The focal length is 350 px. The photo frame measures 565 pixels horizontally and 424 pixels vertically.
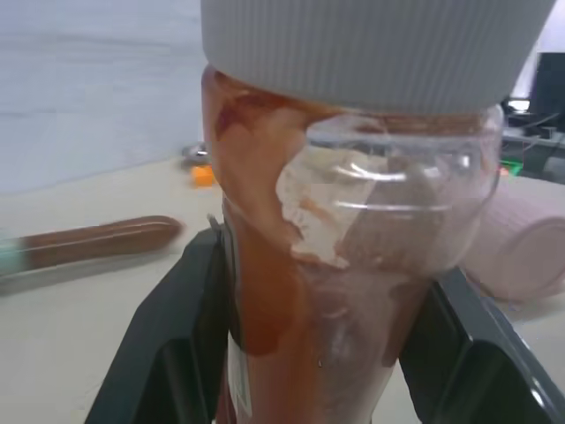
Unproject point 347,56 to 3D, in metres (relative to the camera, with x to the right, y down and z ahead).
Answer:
(0.012, -0.028, 0.061)

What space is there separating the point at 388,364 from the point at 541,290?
27.1 centimetres

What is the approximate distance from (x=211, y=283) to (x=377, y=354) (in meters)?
0.036

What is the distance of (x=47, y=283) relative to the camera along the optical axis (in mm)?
274

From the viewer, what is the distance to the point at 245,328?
70 millimetres

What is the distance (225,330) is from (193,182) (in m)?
0.478

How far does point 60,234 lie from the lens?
279 mm

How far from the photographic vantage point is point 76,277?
284 millimetres

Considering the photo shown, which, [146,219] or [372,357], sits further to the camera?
[146,219]

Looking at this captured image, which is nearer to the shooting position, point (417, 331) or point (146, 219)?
point (417, 331)

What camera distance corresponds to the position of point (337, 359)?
0.217 ft

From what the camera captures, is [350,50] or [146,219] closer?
[350,50]

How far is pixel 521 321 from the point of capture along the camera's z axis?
0.266 metres

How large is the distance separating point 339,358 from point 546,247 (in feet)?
0.849

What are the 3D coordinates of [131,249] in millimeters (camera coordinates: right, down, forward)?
(-133, 32, 306)

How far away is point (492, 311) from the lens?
6.4 cm

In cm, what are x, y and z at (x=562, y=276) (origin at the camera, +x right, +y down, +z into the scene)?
(21.9, 4.9, 26.8)

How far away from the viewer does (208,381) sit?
67 mm

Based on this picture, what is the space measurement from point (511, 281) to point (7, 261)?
38.0 centimetres

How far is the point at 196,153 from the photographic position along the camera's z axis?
63.5 cm
